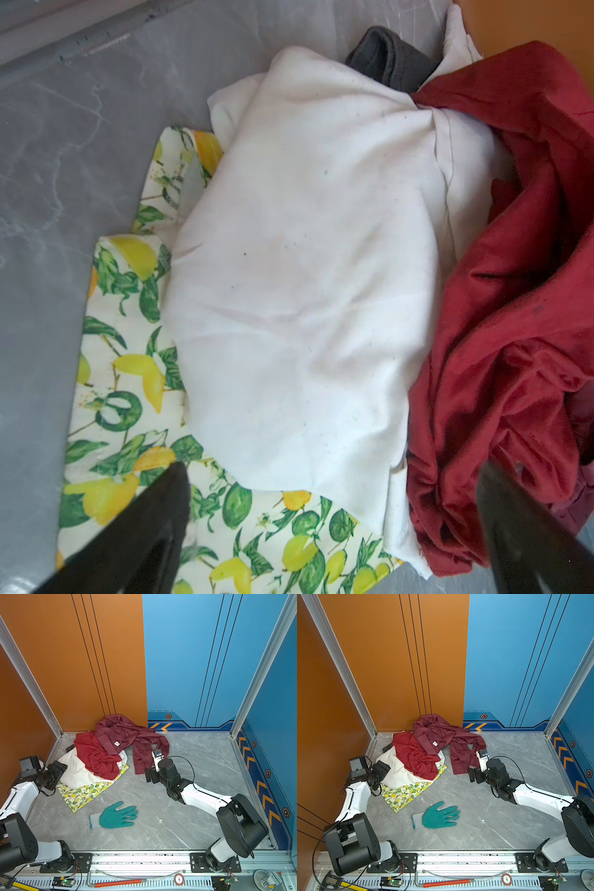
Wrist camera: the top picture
The left-right offset of the lemon-print cloth at (118, 385) with respect to the end effector is 106 mm to the left.
The horizontal offset in the image from the tool tip to the red cloth at (530, 308) is 101 mm to the right.
The separation between the fingertips and the wanted white garment at (308, 283) measures 103 mm.
The range from the camera to the red cloth at (530, 308) is 170 mm.
